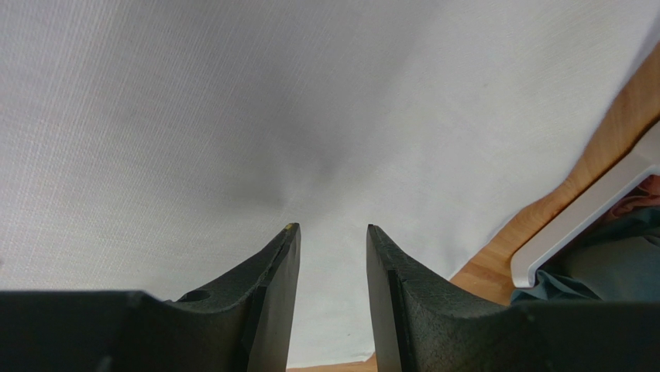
checking depth order, point (300, 209) or point (600, 208) nearer the camera? -> point (300, 209)
Which lies at a shorter distance from the camera: point (420, 77) or point (411, 236)? -> point (420, 77)
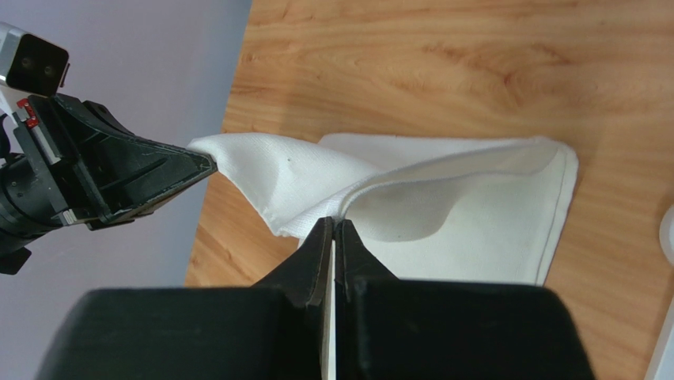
checking depth order, point (284, 59) or point (442, 77) nearer the camera? -> point (442, 77)
Which lies at a shorter distance from the camera: point (134, 26) or point (519, 40)? -> point (519, 40)
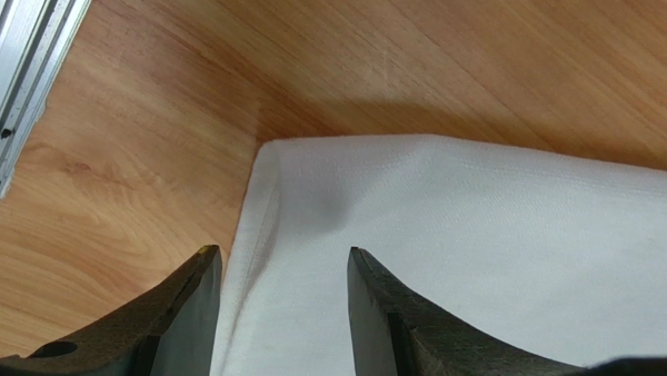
checking depth order, point (629, 289) or point (436, 151) nearer the camera? -> point (436, 151)
Which lies at a shorter distance from the camera: point (82, 92) or point (63, 264)? -> point (82, 92)
